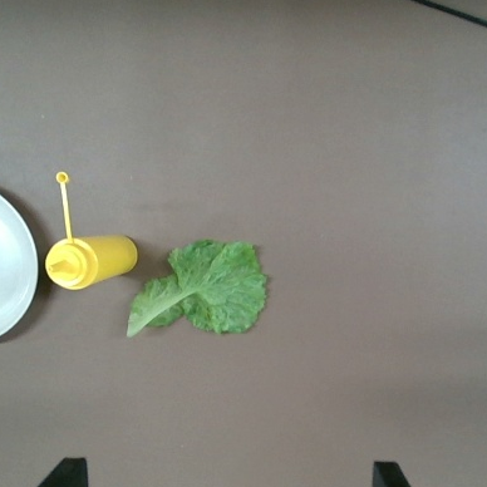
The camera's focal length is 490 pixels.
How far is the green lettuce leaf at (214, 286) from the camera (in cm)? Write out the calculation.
Real size ≈ 14.4 cm
Edge pixels: (143, 289), (265, 284)
Size in pixels = sqrt((265 - 143)^2 + (289 - 284)^2) = 122 px
Distance from the camera = focal length * real size / size in pixels = 490 * 14.4 / 122 = 57.8 cm
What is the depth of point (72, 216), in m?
0.576
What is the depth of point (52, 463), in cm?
62.1
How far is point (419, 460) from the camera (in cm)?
61.2
